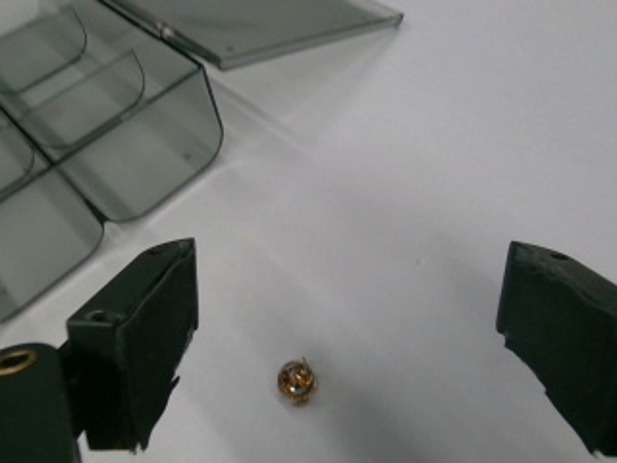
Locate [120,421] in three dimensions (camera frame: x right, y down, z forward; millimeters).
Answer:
(-29, 30, 65)

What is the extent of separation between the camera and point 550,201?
0.162 metres

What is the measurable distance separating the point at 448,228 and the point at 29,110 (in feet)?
0.695

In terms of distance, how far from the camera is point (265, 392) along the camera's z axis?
0.436ft

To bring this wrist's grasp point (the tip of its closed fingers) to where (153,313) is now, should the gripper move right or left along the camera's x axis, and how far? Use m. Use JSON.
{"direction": "left", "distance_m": 0.035}

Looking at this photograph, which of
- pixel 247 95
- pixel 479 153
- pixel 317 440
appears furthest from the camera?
pixel 247 95

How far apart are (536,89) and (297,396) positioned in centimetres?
17.4

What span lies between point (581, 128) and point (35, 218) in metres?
0.236

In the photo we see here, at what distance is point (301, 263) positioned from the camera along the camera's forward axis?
6.16 inches

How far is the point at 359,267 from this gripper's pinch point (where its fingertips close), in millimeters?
43

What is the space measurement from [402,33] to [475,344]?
0.554 ft

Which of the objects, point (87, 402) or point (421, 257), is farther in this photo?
point (421, 257)

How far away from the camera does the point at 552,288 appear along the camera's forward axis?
0.259ft

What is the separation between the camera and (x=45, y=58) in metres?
0.233

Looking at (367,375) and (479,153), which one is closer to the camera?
(367,375)

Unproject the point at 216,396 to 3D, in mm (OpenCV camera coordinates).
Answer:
(-29, 53, 134)

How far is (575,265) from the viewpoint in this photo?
0.267 feet

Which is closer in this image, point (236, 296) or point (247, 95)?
point (236, 296)

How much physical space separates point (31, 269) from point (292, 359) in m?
0.110

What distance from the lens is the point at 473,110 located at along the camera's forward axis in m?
0.191

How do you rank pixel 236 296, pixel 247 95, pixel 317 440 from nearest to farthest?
pixel 317 440 → pixel 236 296 → pixel 247 95

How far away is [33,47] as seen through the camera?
24.1 centimetres

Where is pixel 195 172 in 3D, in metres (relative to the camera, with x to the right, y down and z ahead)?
(-0.048, -0.025, 0.179)

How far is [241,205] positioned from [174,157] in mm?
35

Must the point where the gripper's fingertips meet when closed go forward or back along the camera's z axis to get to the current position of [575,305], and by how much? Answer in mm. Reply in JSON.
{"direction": "back", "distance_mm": 40}

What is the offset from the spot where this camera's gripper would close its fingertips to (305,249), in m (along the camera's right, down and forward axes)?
(-0.009, 0.000, 0.047)

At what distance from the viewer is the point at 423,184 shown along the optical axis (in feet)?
0.562
